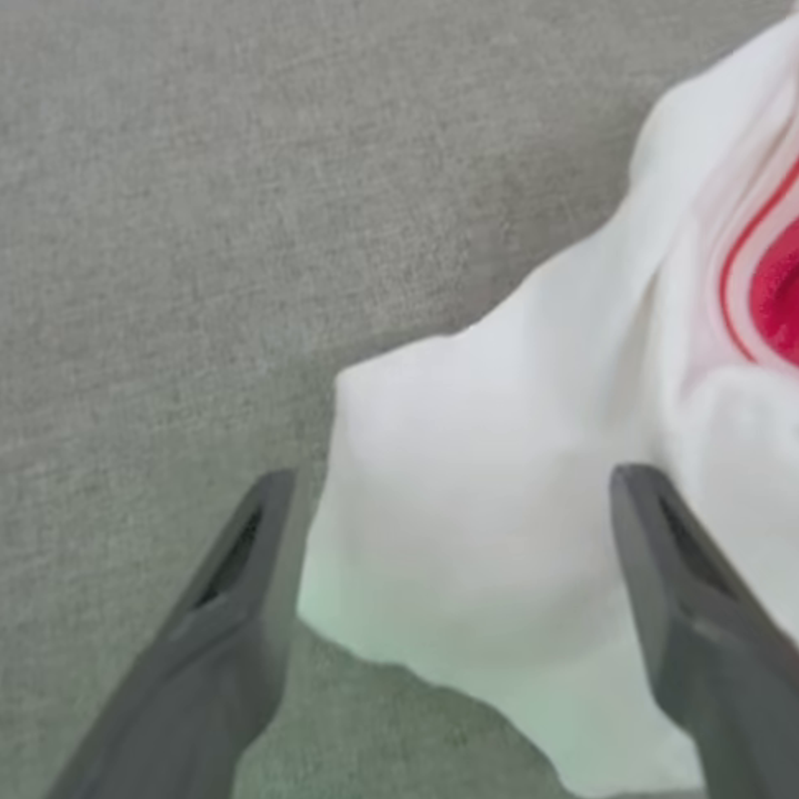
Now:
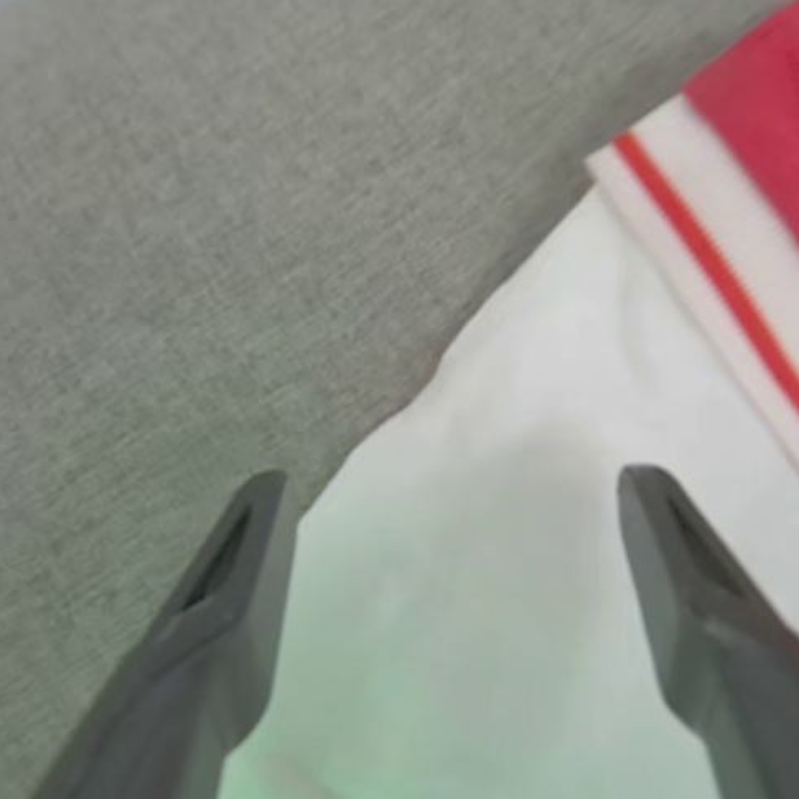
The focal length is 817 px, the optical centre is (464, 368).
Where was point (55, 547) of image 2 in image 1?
[489, 232]
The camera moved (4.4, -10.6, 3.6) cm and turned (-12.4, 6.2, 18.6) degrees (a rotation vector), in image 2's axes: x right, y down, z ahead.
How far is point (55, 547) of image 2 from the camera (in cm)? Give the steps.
In image 1: (489, 232)
Lens distortion: small
Without the rotation = (489, 232) rotated by (12.4, -6.2, -18.6) degrees = (323, 56)
Disparity in y = 56 - 547 = -491 px
Pixels from centre = 56 - 368 = -312 px
Depth = (focal length * move down - pixels from centre * move ahead) / disparity = (817 * (-10.6) - (-312) * 3.6) / (-491) = (-8660.2 - (-1123.2)) / (-491) = -7537 / (-491) = 15.4 cm
